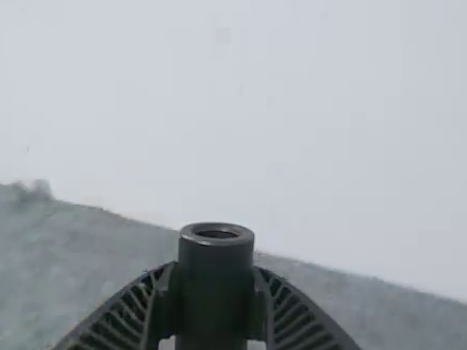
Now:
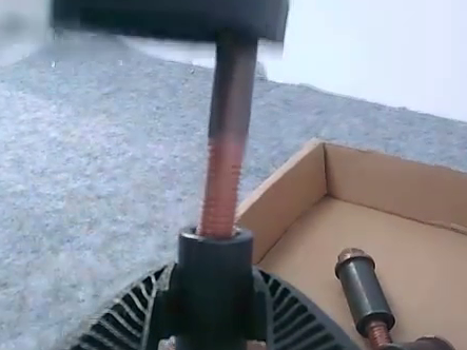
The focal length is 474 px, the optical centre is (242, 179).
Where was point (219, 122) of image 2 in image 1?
moved
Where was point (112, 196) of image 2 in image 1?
out of view
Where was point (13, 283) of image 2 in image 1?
out of view
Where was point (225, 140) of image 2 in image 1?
moved
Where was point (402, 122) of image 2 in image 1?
hidden
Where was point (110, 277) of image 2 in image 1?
out of view
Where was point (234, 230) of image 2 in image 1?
moved
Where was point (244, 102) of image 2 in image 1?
moved
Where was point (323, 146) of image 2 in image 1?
out of view
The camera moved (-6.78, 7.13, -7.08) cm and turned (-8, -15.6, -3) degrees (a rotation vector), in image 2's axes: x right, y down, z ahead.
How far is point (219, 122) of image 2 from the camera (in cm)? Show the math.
In image 1: it moved, so can't triangulate
Depth by eye: about 10.8 cm
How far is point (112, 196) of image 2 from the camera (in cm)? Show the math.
In image 1: out of view, so can't triangulate
Depth by eye: about 33.7 cm
